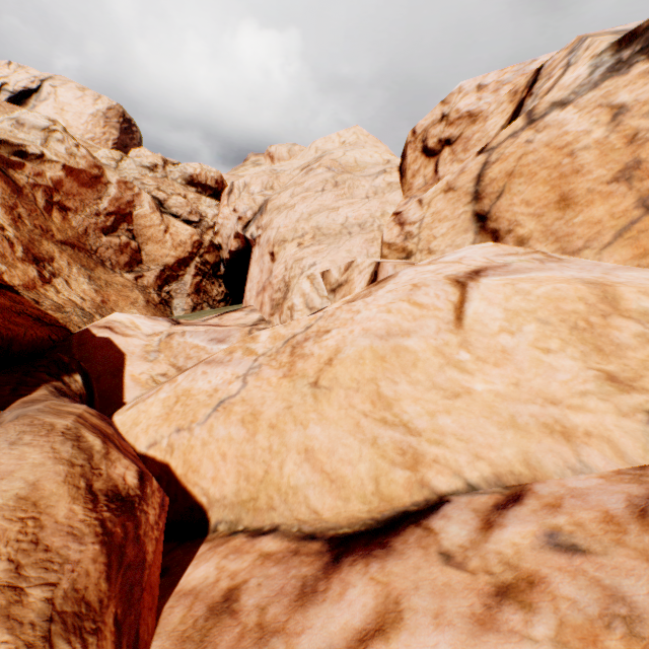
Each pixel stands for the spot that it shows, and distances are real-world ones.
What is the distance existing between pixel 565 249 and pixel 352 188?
436 inches

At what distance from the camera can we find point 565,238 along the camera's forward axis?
7.08 metres

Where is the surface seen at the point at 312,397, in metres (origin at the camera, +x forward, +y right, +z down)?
(5.50, -0.20, 1.23)

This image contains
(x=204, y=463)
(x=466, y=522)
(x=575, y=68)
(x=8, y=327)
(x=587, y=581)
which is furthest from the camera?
(x=8, y=327)

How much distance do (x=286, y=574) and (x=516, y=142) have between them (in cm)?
1061

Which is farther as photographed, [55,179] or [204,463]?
[55,179]

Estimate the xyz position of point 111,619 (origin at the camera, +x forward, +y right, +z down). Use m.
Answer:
(2.52, -1.65, 2.28)

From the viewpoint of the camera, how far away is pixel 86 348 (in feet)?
34.0

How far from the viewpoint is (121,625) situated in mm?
2592

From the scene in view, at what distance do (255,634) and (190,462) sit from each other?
136 inches

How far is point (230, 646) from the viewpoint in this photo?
2.63m

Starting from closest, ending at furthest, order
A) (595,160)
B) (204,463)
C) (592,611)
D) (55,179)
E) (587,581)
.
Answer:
(592,611)
(587,581)
(204,463)
(595,160)
(55,179)

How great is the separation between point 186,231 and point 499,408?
2073cm

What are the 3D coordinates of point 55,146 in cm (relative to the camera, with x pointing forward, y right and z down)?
(1528, -1268, -838)

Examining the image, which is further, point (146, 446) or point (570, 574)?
point (146, 446)

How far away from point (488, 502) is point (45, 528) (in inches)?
156

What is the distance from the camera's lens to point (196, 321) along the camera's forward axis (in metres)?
14.5

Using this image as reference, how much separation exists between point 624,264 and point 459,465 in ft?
17.4

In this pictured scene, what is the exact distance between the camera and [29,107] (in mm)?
76500

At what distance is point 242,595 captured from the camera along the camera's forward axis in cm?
314

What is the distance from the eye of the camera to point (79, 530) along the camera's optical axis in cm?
260

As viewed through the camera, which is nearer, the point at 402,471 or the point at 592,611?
the point at 592,611

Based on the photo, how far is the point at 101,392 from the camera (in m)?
8.70
